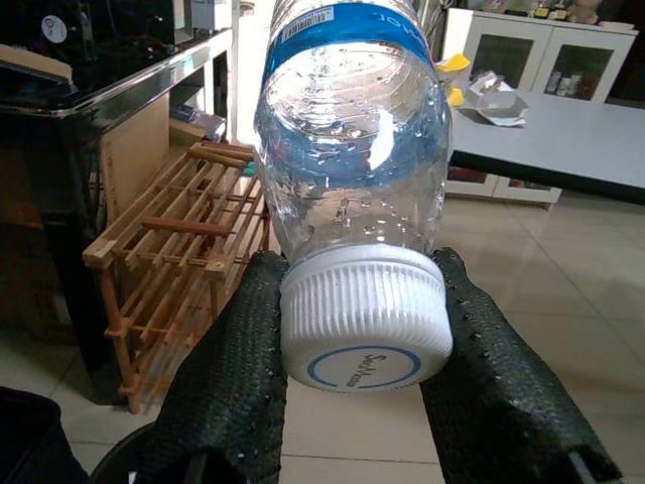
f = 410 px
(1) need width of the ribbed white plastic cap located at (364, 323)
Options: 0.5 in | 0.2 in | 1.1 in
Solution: 1.1 in
